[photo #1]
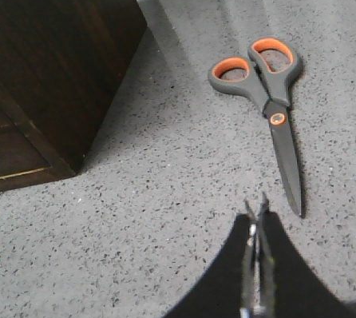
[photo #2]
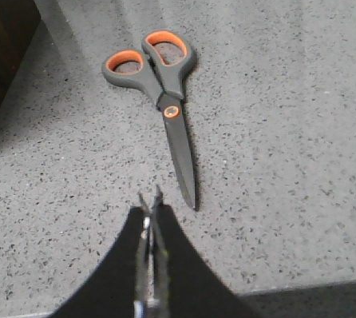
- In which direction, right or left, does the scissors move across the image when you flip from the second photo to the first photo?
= right
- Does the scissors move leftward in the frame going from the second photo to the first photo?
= no
